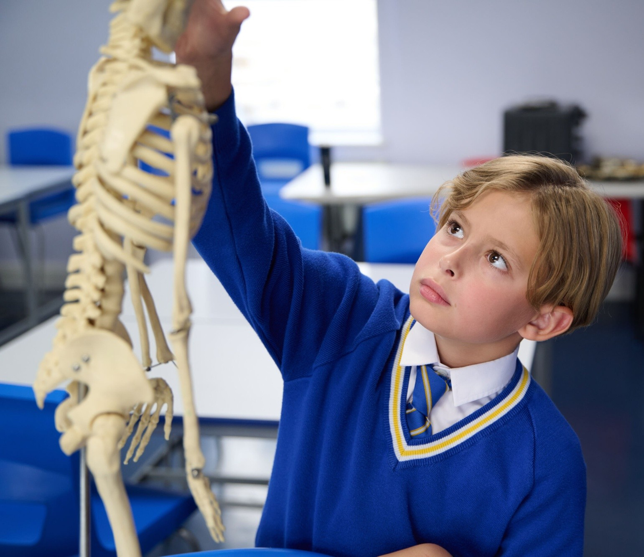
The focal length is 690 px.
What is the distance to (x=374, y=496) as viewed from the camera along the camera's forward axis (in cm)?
101

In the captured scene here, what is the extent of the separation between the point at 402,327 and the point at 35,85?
185 inches

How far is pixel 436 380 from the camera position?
1.06 meters

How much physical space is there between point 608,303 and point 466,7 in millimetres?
2088

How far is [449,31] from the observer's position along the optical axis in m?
4.44

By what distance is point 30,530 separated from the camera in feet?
4.85

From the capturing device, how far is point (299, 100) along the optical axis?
16.3 ft

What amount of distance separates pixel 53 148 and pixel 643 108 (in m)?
3.82

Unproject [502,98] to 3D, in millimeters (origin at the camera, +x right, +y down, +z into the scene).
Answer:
(1176, -1173, 4484)

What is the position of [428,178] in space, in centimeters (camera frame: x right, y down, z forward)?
(62, -58, 401)

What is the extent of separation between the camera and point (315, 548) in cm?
107

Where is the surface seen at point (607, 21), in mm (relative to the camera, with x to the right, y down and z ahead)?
(1734, -1561, 4188)

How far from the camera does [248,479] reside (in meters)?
2.29

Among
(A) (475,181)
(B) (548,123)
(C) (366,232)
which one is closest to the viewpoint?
(A) (475,181)

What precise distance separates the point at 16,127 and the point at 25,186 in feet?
4.79

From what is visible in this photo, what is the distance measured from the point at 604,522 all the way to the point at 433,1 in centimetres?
333

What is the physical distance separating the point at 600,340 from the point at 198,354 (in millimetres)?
2680

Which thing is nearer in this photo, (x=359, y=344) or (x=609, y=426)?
(x=359, y=344)

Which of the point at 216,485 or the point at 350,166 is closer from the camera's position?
the point at 216,485

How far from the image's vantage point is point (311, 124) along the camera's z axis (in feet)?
16.5

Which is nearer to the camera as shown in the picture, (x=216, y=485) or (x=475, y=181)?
(x=475, y=181)

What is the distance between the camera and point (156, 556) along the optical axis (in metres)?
2.24

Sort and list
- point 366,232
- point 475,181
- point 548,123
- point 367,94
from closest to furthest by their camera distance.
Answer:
point 475,181
point 366,232
point 548,123
point 367,94
